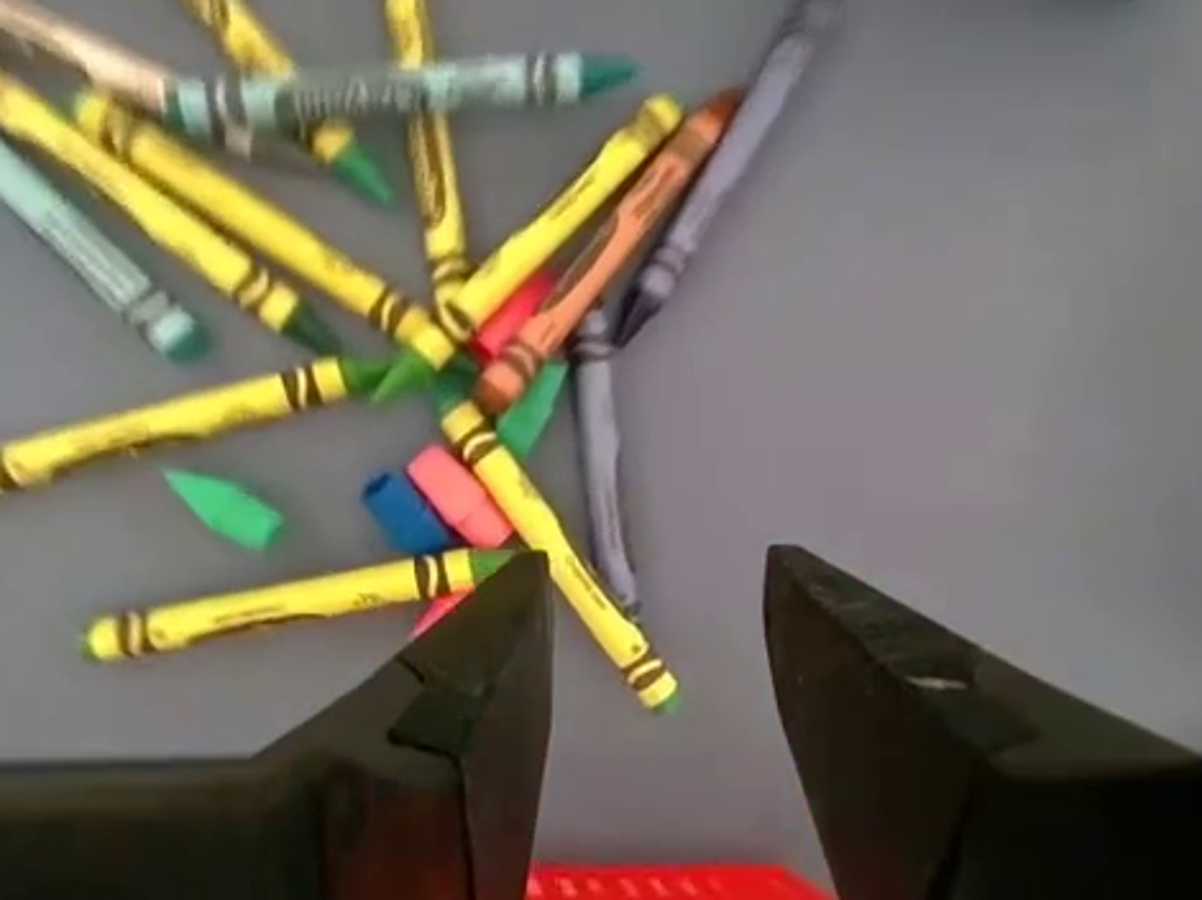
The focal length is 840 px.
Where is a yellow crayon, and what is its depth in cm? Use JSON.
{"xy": [466, 425], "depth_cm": 17.3}
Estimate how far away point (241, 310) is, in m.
0.171
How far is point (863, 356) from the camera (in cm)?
20.0
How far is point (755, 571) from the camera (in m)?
0.199
